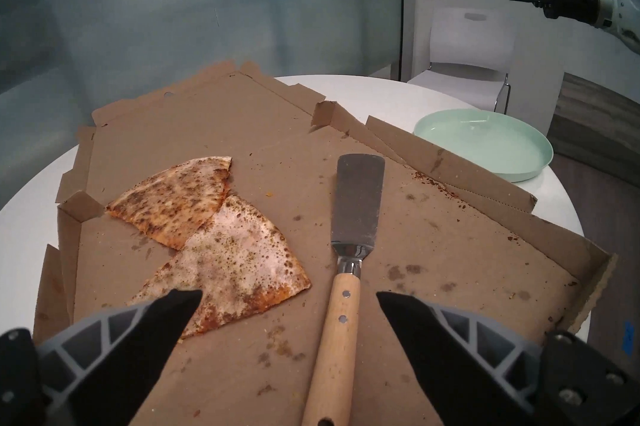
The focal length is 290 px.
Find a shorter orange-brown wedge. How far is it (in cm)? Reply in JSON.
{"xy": [175, 206], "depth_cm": 34.9}
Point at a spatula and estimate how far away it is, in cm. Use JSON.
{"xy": [358, 199], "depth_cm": 31.2}
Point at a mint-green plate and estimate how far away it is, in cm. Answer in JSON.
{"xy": [529, 168], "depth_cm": 32.8}
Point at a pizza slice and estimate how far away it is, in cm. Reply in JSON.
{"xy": [240, 266], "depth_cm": 25.7}
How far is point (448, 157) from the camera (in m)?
0.314
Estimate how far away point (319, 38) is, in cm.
120.5
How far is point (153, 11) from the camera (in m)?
0.700
